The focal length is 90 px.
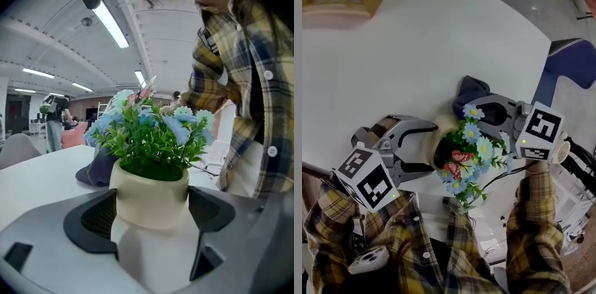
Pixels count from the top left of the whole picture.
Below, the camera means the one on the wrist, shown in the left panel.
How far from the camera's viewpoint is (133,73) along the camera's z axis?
277.7 centimetres

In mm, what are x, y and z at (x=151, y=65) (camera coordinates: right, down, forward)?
(123, -2629, 2191)

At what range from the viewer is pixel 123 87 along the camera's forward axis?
3.773m

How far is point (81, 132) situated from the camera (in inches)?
79.73

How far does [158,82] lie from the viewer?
10.756 ft

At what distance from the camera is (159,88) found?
3.836 meters

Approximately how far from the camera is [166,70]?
7.653ft

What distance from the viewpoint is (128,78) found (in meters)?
3.215

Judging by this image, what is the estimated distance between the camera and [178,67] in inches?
81.56

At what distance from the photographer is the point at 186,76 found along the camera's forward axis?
242.3cm
